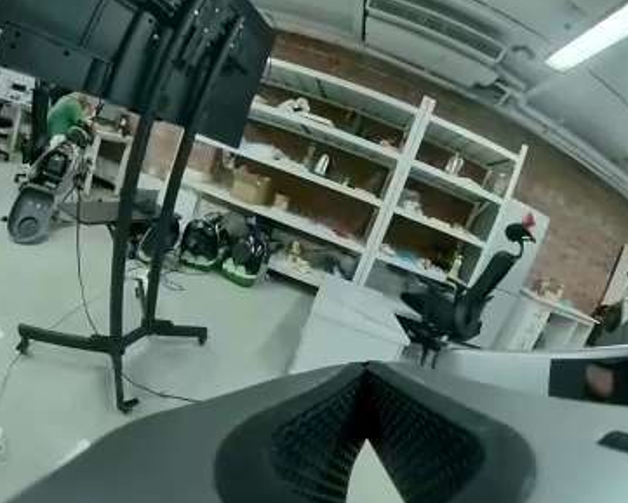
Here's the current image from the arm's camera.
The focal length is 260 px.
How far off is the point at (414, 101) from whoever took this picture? Approx. 2.55 m.
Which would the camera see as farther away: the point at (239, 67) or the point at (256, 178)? The point at (256, 178).
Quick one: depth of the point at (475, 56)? Approx. 1.83 m.
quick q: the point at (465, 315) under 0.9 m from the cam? No.
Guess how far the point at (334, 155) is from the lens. Approx. 2.77 m.
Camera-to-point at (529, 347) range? Approx. 2.32 m.
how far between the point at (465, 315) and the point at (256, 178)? Approx. 1.98 m.
